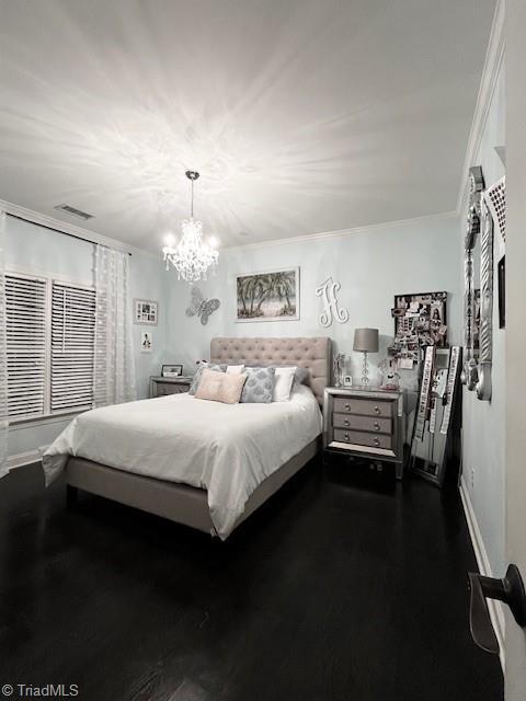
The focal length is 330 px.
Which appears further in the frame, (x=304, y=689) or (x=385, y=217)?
(x=385, y=217)

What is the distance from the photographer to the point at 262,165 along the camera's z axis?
8.59ft

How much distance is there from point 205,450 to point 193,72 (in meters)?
2.16

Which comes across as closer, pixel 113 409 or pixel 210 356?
pixel 113 409

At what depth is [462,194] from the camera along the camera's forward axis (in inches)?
117

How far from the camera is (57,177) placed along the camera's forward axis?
2.81m

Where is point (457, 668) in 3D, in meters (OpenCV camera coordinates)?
(0.78, 1.27, 1.30)

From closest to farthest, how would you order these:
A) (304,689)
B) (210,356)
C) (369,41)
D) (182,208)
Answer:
(304,689)
(369,41)
(182,208)
(210,356)

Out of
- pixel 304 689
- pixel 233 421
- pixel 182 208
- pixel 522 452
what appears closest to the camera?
pixel 522 452

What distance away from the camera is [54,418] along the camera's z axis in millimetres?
3820

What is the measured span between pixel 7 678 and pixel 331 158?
11.1 feet

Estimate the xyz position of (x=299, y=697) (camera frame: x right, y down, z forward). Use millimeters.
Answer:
(135, 1271, 1191)

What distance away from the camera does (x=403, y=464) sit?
3283mm

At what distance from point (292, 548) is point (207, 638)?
2.55 feet

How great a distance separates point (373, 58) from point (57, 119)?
194 cm

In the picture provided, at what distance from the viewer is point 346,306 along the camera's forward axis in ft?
13.2

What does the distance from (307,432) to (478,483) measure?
4.89ft

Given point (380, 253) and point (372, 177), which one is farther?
point (380, 253)

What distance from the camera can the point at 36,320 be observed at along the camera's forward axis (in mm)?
3639

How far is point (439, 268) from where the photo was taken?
356 centimetres

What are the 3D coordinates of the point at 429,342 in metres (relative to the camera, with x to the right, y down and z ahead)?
(1.81, -0.09, 3.54)

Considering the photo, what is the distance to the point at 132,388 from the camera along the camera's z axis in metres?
4.50

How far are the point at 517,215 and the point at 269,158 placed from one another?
7.90 feet
